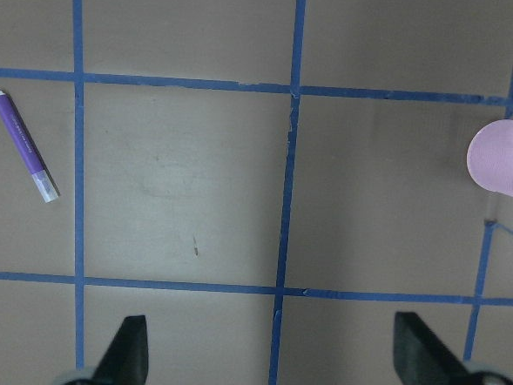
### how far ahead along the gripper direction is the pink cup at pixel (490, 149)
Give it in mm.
273 millimeters.

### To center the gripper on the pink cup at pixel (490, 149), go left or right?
Right.

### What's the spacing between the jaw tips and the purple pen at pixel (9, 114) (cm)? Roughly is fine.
41 centimeters.

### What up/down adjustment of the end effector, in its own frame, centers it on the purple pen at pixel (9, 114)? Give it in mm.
94 millimeters up.

